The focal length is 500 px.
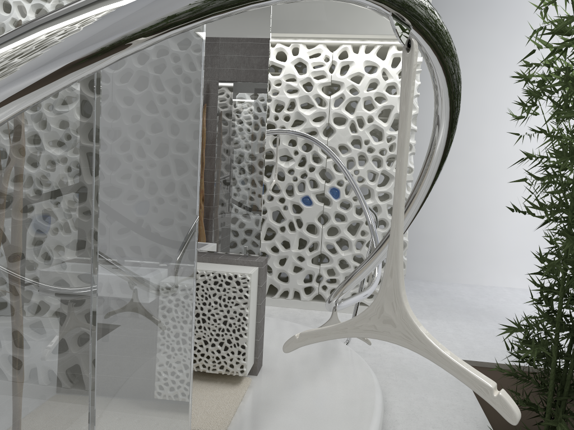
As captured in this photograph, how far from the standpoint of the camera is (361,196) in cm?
459

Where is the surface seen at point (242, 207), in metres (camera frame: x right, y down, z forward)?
(-0.32, -0.06, 3.66)

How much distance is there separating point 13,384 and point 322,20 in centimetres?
481

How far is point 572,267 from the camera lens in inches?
134

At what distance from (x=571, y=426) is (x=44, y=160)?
3.85 meters

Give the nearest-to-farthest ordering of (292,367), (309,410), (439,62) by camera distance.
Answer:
(439,62)
(309,410)
(292,367)

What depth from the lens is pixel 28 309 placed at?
1.28 metres

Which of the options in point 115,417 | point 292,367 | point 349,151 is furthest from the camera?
point 349,151

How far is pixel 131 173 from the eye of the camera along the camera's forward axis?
4.58ft

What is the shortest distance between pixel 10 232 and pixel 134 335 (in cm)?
45

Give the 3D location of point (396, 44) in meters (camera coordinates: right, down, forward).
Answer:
(1.22, -1.90, 5.55)

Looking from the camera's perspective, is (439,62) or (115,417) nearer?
(439,62)

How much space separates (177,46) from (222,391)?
240 cm

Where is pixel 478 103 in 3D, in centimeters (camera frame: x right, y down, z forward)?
(294, -171, 763)

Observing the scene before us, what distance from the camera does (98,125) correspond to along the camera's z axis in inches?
47.7

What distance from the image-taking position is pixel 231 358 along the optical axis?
3371 mm

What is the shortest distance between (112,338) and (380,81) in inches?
193

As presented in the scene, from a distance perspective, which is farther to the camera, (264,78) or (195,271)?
(264,78)

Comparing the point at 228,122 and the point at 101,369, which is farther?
the point at 228,122

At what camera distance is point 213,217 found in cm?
370

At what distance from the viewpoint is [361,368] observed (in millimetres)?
3867

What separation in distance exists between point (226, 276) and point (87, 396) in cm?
204

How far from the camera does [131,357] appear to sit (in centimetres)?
147
